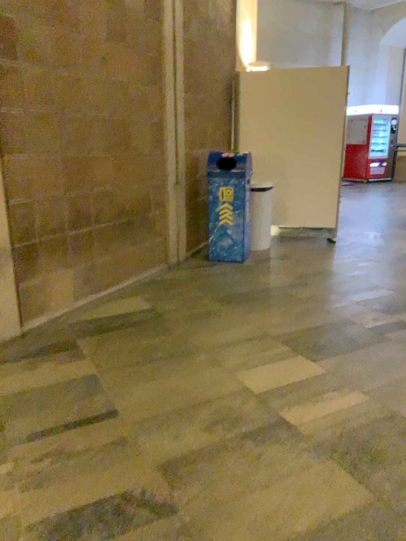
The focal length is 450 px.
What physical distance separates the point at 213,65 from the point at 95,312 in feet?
10.4

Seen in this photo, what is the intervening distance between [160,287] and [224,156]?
1.52m

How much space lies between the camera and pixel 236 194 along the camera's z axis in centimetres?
430

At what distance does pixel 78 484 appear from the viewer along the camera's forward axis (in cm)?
157

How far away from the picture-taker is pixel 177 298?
343 centimetres

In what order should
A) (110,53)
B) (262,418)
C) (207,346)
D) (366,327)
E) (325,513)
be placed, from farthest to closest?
(110,53) → (366,327) → (207,346) → (262,418) → (325,513)

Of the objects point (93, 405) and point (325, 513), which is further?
point (93, 405)

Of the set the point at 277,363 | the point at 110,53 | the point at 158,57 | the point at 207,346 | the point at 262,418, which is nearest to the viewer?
the point at 262,418

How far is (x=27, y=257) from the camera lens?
2744 mm

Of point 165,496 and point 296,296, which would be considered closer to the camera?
point 165,496

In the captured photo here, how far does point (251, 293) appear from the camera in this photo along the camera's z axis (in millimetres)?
3502

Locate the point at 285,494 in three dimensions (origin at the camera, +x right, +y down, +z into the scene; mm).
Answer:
(280, 774, 1520)

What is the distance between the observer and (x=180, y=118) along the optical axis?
4.12m

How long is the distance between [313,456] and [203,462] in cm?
41

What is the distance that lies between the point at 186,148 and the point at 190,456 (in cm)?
324

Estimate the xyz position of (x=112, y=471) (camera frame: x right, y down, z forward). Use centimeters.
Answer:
(-32, 75, 163)

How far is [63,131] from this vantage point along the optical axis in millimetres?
2879

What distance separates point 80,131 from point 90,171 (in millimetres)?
280

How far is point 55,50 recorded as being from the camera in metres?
2.74

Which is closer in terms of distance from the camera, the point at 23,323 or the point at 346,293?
the point at 23,323

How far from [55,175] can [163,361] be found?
1367mm

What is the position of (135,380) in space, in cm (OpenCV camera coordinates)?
(-33, 58, 225)

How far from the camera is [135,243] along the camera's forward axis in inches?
148
